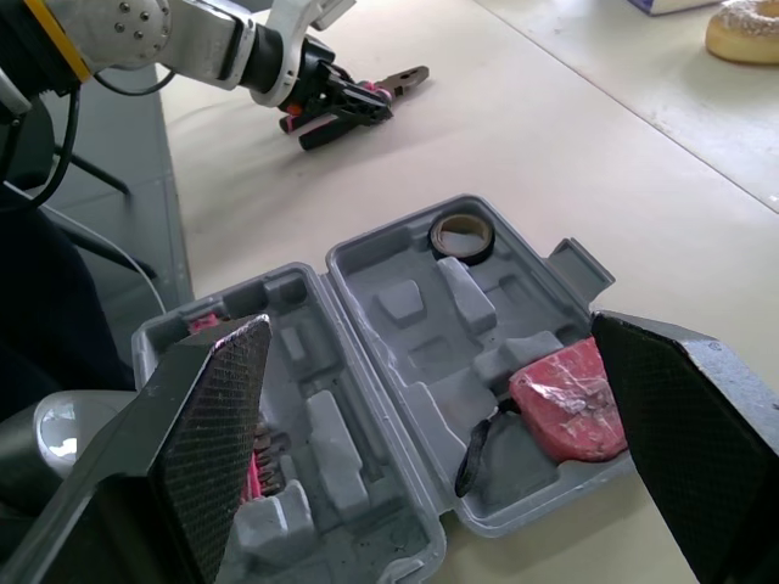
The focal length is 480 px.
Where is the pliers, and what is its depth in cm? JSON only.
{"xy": [358, 104], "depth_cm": 41.4}
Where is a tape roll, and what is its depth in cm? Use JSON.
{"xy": [464, 236], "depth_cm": 32.4}
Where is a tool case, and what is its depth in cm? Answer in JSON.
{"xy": [393, 355], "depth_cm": 27.8}
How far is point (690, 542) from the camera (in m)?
0.072
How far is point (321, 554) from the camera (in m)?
0.214
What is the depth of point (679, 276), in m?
0.297
